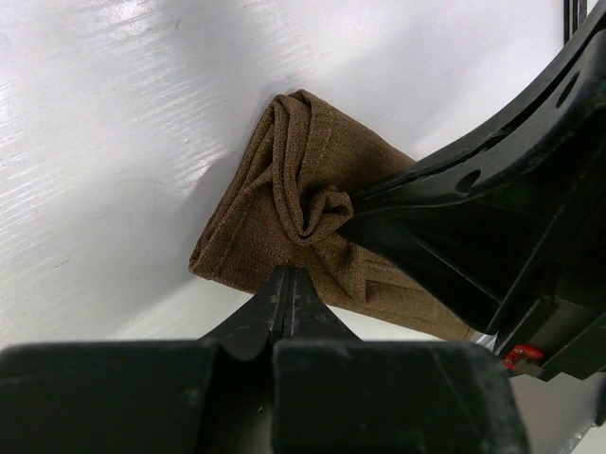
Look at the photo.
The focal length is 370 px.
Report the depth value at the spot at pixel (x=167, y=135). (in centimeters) approx. 13.7cm
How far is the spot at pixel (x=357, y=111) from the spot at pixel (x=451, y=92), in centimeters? approx. 7.0cm
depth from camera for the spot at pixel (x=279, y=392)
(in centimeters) approx. 3.2cm
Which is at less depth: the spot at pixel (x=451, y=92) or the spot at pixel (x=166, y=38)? the spot at pixel (x=166, y=38)
